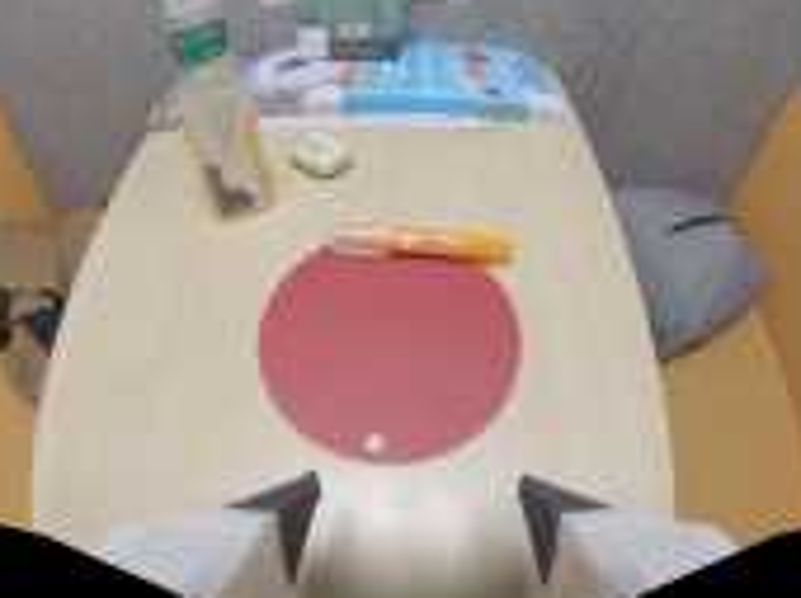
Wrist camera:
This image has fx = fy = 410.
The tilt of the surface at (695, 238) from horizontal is 2°.
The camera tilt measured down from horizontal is 55°.
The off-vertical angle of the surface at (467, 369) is 89°.
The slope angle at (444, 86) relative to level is 3°.
